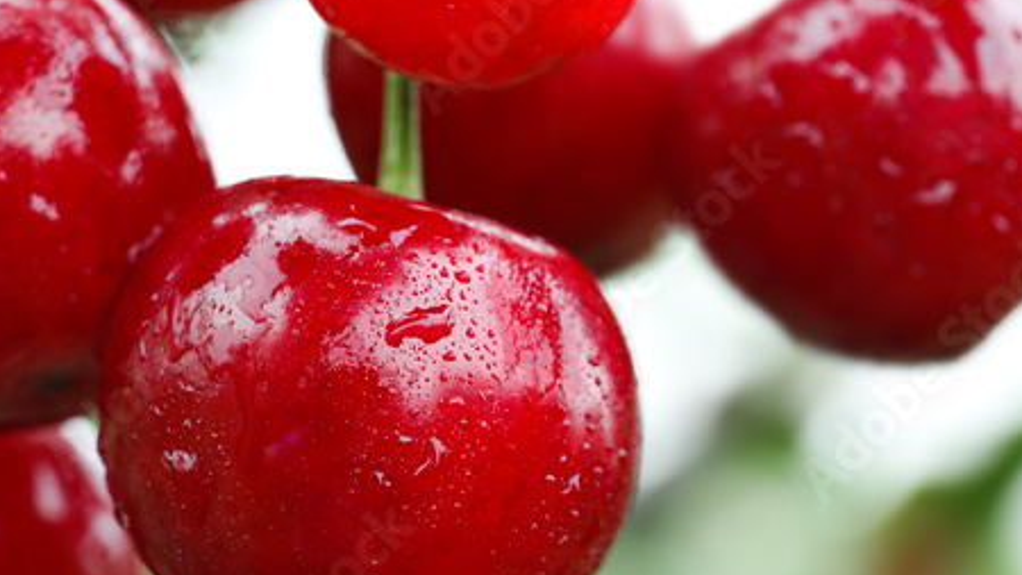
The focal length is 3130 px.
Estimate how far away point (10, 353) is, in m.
0.13
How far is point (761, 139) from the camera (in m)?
0.14
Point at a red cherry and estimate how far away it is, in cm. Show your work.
Position in the image: (364, 430)
Opposite edges: (110, 335), (618, 521)
Apparent size = sqrt((618 - 110)^2 + (521 - 335)^2) = 541 px
Real size: about 2.2 cm
Depth = focal length * real size / apparent size = 3130 * 2.2 / 541 = 12.7 cm
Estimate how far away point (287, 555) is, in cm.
12.4
